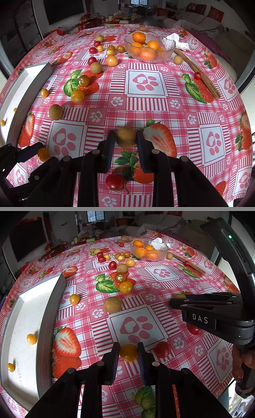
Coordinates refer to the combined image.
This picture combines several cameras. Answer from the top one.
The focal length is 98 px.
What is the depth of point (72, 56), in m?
0.249
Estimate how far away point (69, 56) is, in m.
0.247
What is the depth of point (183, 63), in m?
0.216
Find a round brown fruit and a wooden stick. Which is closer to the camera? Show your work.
Round brown fruit: pixel (125, 141), depth: about 10.8 cm
Wooden stick: pixel (198, 71), depth: about 17.5 cm
Depths: 10.8 < 17.5
Answer: round brown fruit
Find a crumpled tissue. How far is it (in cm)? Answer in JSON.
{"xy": [181, 46], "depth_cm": 23.2}
